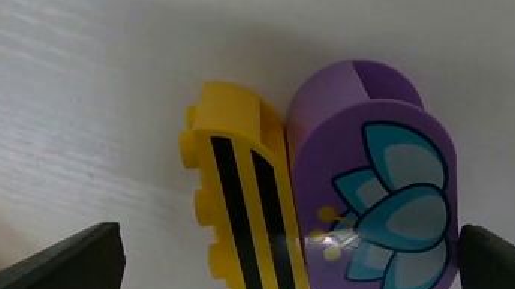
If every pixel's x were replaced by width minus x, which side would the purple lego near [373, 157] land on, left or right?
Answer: left
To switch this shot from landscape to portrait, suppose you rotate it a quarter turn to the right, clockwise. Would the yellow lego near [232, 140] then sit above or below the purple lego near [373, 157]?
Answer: above
